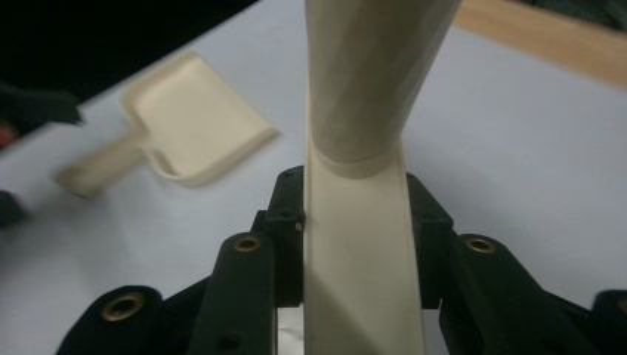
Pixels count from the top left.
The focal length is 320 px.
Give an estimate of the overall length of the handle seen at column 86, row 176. about 71 mm
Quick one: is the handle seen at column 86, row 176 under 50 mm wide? yes
